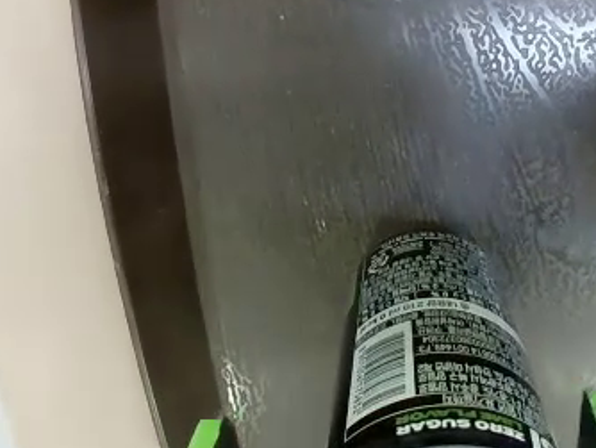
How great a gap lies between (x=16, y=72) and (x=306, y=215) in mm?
116

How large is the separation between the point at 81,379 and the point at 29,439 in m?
0.053

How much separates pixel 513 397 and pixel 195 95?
13.8 cm

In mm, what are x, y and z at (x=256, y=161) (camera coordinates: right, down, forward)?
(-14, -21, 214)

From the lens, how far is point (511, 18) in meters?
0.187

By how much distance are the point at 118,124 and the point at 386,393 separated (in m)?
0.120

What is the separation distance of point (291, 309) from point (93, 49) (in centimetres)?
11.3

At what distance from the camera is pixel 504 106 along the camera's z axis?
19.7cm

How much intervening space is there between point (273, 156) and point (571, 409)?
0.153 metres

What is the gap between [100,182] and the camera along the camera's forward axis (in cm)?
19.7

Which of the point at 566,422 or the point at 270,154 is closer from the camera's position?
the point at 270,154

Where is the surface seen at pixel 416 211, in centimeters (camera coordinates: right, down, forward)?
(3.9, -0.4, 21.3)

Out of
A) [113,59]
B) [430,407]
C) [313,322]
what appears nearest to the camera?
[430,407]

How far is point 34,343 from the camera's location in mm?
256

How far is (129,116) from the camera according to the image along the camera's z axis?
19.9 centimetres

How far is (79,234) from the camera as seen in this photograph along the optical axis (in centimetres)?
23.4

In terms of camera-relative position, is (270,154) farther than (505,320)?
Yes

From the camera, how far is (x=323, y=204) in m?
0.216

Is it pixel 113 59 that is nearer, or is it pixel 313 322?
pixel 113 59

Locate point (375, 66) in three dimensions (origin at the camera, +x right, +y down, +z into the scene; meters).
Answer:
(0.024, -0.049, 0.198)

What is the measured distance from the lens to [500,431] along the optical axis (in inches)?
4.36

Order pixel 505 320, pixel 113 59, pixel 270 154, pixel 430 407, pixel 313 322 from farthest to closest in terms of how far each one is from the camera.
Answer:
pixel 313 322 > pixel 270 154 > pixel 113 59 > pixel 505 320 > pixel 430 407

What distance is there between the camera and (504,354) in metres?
0.142
